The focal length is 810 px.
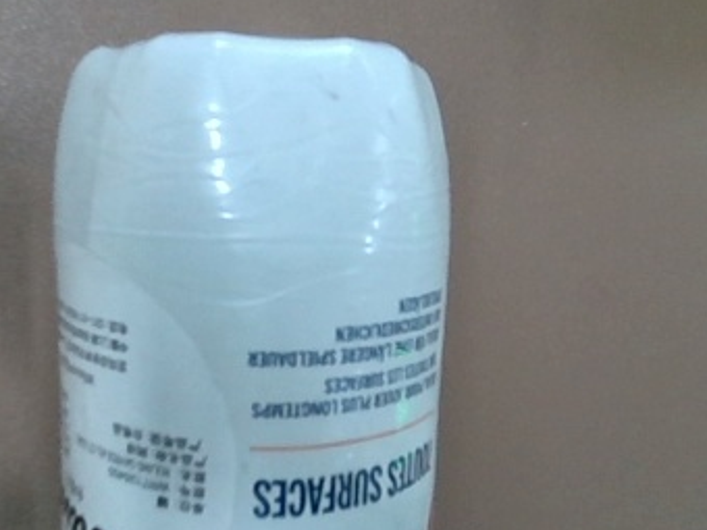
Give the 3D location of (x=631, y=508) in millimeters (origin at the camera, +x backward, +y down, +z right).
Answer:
(-234, 68, 76)

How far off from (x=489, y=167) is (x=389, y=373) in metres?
0.091

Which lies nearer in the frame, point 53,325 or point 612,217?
point 53,325

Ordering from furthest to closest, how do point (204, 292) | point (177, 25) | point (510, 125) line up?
point (510, 125) > point (177, 25) > point (204, 292)

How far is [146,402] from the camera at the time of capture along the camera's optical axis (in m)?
0.125

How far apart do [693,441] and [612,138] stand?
0.089 m

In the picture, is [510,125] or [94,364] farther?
[510,125]

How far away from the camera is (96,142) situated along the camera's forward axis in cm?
12.8

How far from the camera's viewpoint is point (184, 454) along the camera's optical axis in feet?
0.411

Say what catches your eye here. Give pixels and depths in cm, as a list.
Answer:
- can [246,422]: 12.5 cm

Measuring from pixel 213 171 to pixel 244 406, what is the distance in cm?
3.7

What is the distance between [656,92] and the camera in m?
0.218

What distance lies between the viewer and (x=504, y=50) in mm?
205

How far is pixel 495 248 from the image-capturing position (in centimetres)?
21.2

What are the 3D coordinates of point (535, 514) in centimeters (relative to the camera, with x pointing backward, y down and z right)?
(-22.6, 6.8, 4.9)

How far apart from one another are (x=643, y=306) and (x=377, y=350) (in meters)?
0.120

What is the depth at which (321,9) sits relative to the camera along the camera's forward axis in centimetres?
19.1

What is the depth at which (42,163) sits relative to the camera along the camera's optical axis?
0.177 m
